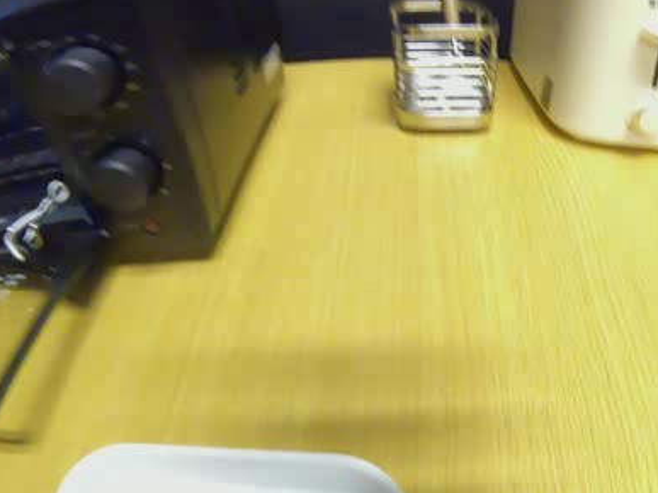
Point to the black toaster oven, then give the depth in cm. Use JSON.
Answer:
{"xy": [73, 123], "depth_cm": 25.8}

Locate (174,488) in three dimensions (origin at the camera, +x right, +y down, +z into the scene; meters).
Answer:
(-0.072, 0.119, 0.218)

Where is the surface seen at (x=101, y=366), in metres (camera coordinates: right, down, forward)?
(-0.127, 0.069, 0.285)

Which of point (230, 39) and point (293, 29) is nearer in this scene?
point (230, 39)

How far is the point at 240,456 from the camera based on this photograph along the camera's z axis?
0.219 metres

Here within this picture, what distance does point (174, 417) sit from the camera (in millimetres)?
251

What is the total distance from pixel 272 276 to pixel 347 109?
0.223 metres

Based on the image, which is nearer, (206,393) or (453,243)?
(206,393)

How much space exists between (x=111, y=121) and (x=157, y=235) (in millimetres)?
89

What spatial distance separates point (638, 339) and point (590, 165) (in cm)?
17.3

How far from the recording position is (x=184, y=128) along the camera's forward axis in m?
0.270

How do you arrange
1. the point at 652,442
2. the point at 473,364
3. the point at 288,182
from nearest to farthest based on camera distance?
the point at 652,442
the point at 473,364
the point at 288,182

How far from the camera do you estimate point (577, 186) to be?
0.347 meters

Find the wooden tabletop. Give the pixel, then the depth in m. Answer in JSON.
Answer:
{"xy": [602, 396], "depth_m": 0.224}

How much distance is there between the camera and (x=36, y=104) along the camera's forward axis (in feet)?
0.810

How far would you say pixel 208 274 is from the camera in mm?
326

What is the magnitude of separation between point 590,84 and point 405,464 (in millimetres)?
320

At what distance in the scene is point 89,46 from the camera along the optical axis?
227 millimetres

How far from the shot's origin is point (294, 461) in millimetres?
213

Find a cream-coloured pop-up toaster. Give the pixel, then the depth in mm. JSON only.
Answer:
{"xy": [621, 48], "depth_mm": 325}

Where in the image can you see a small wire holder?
(444,65)
